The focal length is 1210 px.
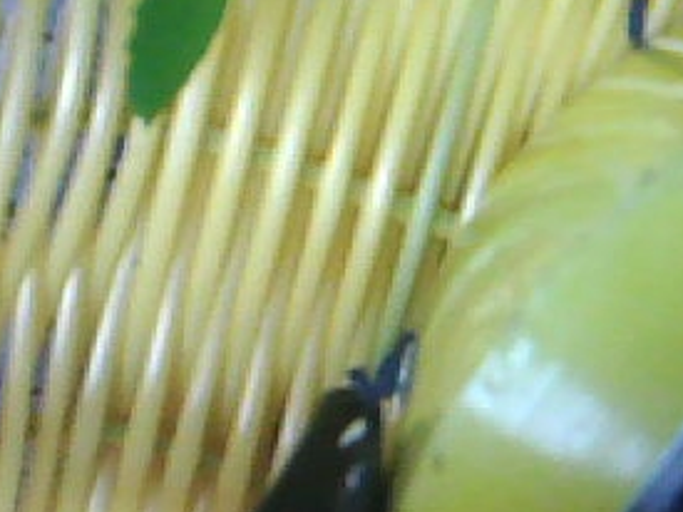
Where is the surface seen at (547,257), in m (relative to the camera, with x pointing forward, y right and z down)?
(0.088, 0.015, 0.000)

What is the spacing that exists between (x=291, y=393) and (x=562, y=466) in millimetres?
61

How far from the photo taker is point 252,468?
0.478ft

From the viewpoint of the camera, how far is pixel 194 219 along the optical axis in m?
0.140

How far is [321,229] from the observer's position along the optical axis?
0.450ft

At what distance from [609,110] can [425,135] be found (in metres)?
0.023

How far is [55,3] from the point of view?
136 millimetres

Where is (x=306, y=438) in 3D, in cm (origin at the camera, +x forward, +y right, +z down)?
(10.5, -0.3, 1.5)

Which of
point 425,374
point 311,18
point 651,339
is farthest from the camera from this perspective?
point 311,18

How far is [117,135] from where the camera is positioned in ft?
0.453

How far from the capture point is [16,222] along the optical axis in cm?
14.1

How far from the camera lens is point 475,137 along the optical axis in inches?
5.24

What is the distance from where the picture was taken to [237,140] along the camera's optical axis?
135 mm

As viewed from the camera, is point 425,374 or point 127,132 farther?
point 127,132

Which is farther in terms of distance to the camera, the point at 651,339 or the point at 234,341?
the point at 234,341

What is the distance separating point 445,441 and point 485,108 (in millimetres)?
55

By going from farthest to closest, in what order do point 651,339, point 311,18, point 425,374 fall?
point 311,18
point 425,374
point 651,339

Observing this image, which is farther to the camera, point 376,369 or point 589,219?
point 376,369

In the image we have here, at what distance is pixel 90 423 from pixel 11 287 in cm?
1.8

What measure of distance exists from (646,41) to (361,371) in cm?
4.7

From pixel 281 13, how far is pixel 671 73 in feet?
0.140

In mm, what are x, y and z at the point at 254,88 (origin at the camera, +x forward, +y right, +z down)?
(134, -10, -18)

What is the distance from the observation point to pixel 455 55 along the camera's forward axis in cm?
13.1
